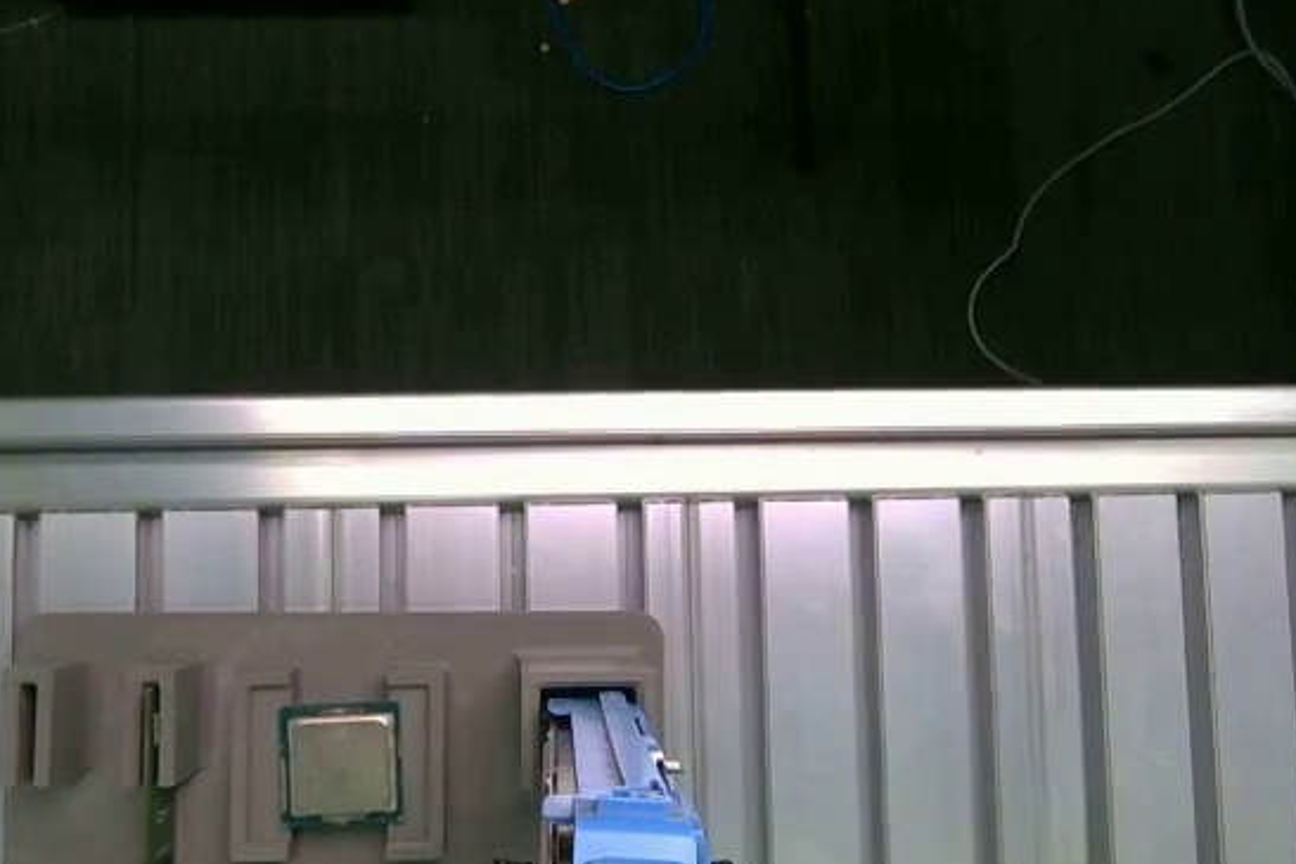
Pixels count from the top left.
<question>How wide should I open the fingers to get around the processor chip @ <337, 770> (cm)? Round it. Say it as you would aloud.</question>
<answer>four centimetres</answer>
